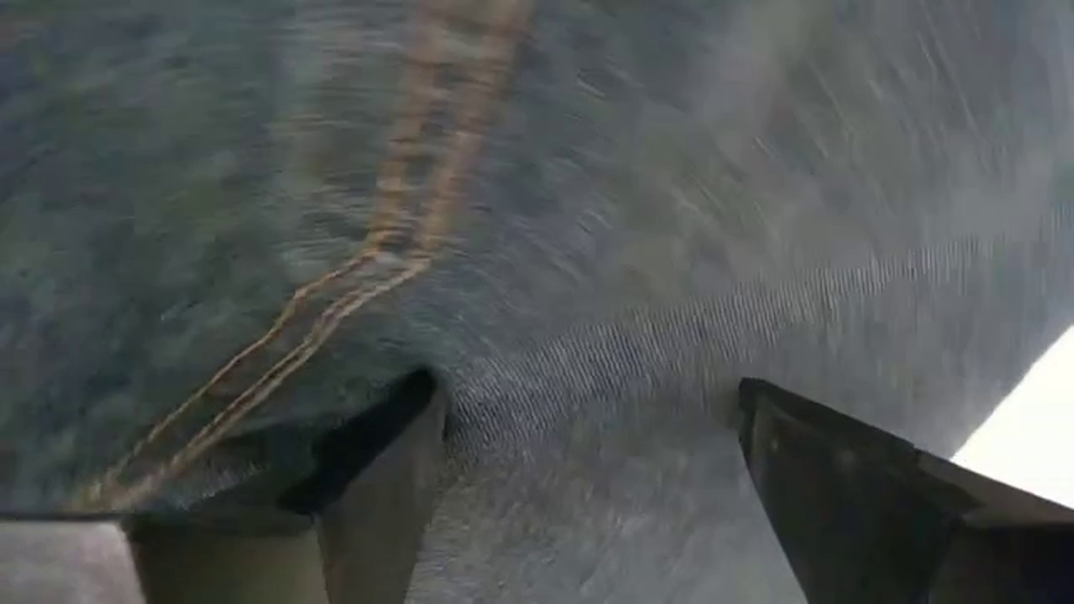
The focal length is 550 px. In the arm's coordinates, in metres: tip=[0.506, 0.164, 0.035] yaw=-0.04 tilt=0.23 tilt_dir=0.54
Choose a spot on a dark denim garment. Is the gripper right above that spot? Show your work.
Dark denim garment: at (662, 198)
Going straight down, the gripper lands at: (592, 401)
Gap right in the picture: about 0.012 m
Gap up in the picture: about 0.041 m
Picture right, in the arm's axes = (cos(yaw), sin(yaw)) = (cos(-0.04), sin(-0.04)) = (0.999, -0.040)
Picture up, in the arm's axes = (-sin(yaw), cos(yaw)) = (0.040, 0.999)
Move = gap right * picture right + gap up * picture up = 0.012 * (0.999, -0.040) + 0.041 * (0.040, 0.999) = (0.014, 0.040) m
Goal = tip + move = (0.506, 0.164) + (0.014, 0.040) = (0.520, 0.204) m
Length of the move = sqrt(0.014^2 + 0.040^2) = 0.042 m
Lined up (within 0.02 m)? 0.042 >= 0.02, so no
